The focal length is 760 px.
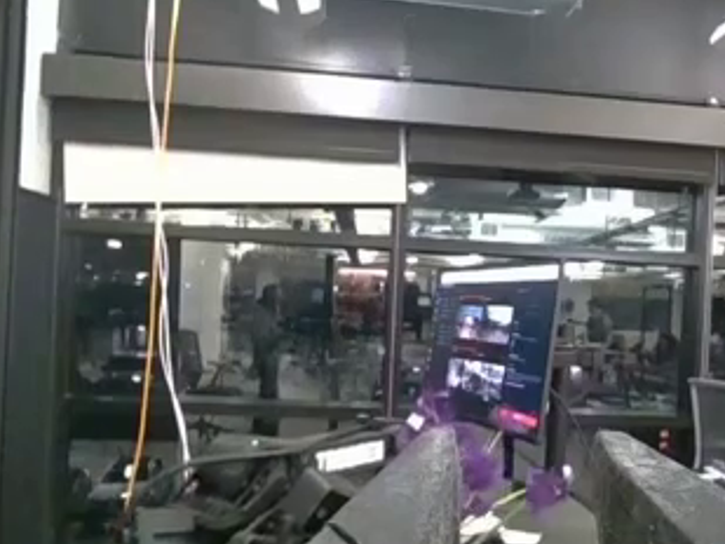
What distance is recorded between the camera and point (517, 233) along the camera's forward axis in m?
3.619

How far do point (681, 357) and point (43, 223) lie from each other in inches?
114.91

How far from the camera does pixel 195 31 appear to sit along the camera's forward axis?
361.1 cm

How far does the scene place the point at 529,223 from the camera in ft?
11.878

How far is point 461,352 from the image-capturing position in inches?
61.73

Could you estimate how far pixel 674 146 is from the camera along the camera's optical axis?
3585 millimetres

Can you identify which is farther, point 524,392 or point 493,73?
point 493,73

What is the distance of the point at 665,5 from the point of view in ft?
11.803

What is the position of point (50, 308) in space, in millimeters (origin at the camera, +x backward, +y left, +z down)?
(-3494, 1334, 167)

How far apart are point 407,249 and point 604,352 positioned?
1075 millimetres

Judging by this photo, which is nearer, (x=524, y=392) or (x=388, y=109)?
(x=524, y=392)

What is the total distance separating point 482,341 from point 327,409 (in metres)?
2.228

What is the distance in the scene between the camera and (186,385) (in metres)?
3.635

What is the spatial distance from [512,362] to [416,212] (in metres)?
2.329

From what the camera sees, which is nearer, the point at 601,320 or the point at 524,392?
the point at 524,392

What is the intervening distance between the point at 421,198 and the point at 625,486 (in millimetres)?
3586

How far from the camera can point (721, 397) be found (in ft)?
10.187

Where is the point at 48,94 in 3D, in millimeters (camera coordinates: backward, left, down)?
(-3568, 1345, -759)

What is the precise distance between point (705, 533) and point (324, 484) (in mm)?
544

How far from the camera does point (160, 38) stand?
358.0cm

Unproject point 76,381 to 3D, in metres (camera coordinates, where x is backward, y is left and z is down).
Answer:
(-3.645, 1.290, 0.508)
